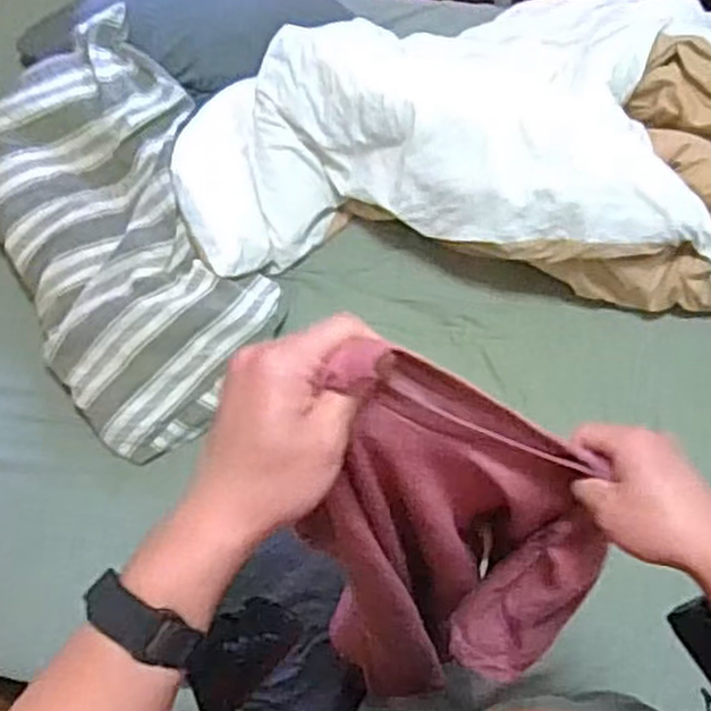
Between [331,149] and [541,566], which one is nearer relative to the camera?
[541,566]

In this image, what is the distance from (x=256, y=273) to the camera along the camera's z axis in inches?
52.38

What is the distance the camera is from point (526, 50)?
130.7cm

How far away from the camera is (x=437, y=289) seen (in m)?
1.37

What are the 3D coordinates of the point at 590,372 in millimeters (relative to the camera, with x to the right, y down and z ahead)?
(372, 27, 1263)

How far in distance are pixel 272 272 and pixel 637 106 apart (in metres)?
0.62

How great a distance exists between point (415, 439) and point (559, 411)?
81.1 centimetres

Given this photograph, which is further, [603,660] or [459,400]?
[603,660]

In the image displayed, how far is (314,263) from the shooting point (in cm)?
142.6

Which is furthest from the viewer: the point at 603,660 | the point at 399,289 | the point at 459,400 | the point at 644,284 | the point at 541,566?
the point at 399,289

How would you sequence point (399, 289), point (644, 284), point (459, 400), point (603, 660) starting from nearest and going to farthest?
point (459, 400), point (603, 660), point (644, 284), point (399, 289)

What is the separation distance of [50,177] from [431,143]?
0.59 metres

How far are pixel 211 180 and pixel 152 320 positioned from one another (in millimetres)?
240

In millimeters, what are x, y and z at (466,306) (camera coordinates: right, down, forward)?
(185, -77, 1344)

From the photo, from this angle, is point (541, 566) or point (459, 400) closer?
point (459, 400)

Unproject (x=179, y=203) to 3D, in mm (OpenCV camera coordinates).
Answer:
(-252, -219, 1309)

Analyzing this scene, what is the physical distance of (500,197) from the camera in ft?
3.82

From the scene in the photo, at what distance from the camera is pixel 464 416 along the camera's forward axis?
19.28 inches

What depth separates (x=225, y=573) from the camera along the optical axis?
1.370 feet

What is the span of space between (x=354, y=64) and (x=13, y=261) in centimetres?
58.8

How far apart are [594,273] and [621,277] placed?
41 mm

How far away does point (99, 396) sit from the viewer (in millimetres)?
1260

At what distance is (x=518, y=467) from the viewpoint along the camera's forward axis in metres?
0.55
